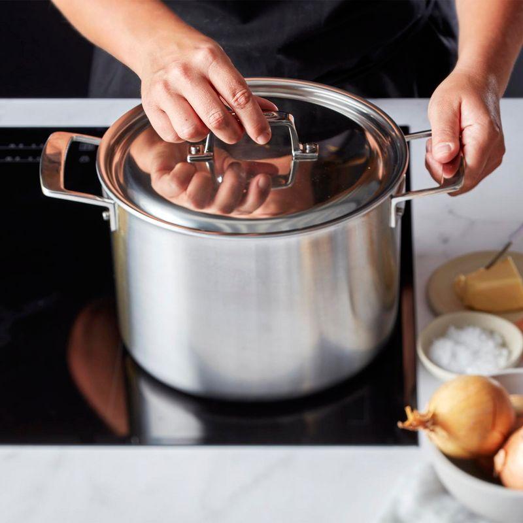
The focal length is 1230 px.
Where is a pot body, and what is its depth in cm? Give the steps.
Location: (257, 305)
Endpoints: (119, 309), (396, 299)
Span in pixels = √((396 - 119)² + (309 - 299)²) = 277 px
True span ≈ 23.1 cm
Distance = focal length × true span / span in pixels = 1230 × 23.1 / 277 = 102.6 cm
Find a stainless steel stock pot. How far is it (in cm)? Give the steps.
Location: (253, 241)
Endpoints: (116, 261), (462, 182)
Span in pixels = √((462 - 116)² + (261 - 182)²) = 355 px
True span ≈ 30.0 cm
Distance = focal length × true span / span in pixels = 1230 × 30.0 / 355 = 103.9 cm
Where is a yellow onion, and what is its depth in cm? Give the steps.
Location: (465, 417)
Endpoints: (399, 426), (514, 412)
Span in pixels = √((514 - 399)² + (426 - 412)²) = 116 px
True span ≈ 8.8 cm
Distance = focal length × true span / span in pixels = 1230 × 8.8 / 116 = 93.3 cm
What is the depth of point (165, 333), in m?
1.054
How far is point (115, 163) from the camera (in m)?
1.082
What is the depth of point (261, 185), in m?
1.032
